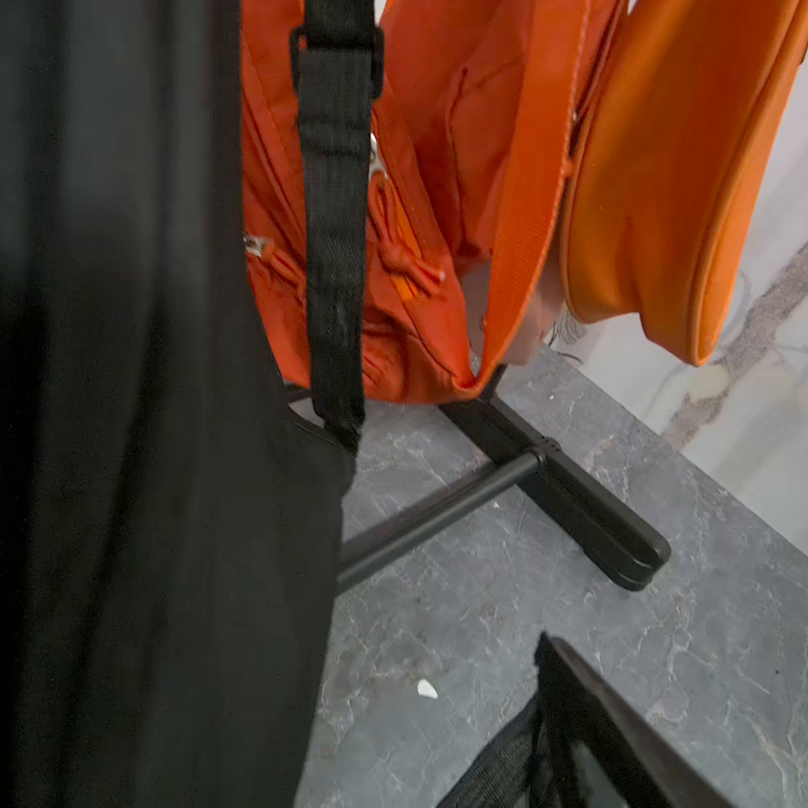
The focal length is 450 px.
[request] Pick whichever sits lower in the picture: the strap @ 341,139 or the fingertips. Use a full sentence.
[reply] The fingertips are lower in the picture.
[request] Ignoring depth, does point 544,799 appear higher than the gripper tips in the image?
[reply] No.
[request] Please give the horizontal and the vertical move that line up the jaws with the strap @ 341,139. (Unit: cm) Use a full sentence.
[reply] The lateral and vertical move bringing the gripper in line with the strap @ 341,139 is 0.0 centimetres to the left and 9.3 centimetres up.
